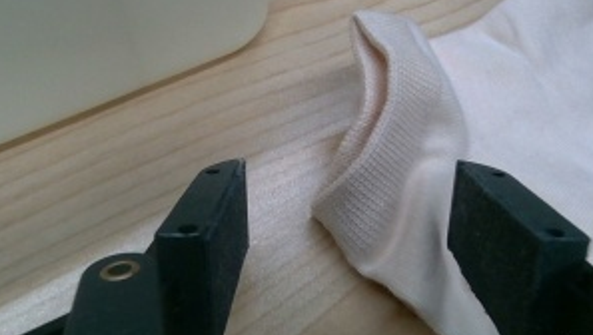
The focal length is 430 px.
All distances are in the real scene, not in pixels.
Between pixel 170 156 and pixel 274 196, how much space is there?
0.109ft

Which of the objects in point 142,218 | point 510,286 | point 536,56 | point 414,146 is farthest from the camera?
point 536,56

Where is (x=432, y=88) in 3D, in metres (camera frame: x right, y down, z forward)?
(0.031, -0.018, 0.099)

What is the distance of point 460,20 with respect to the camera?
0.570 ft

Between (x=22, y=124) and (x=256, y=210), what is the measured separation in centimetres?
6.7

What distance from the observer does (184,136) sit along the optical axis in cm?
13.4

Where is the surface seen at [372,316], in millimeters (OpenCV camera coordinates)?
(19, 38, 110)

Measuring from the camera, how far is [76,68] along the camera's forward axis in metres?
0.11

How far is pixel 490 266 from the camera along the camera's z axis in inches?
3.10

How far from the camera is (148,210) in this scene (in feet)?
0.39

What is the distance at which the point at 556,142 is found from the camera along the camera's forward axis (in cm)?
12.4

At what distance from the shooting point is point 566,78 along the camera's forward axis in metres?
0.14

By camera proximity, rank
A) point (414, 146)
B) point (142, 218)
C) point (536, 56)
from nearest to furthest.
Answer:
1. point (414, 146)
2. point (142, 218)
3. point (536, 56)

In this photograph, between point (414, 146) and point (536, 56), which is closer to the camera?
point (414, 146)

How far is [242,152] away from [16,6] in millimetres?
65

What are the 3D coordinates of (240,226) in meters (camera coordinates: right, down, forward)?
(-0.012, 0.013, 0.092)

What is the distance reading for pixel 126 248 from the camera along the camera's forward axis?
0.373 ft

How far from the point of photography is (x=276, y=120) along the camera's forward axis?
5.49 inches

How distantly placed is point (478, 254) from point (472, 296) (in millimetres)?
18

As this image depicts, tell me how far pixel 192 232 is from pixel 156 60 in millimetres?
77

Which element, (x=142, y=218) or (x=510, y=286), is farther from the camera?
(x=142, y=218)

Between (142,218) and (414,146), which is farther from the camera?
(142,218)

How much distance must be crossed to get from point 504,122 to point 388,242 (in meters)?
0.06
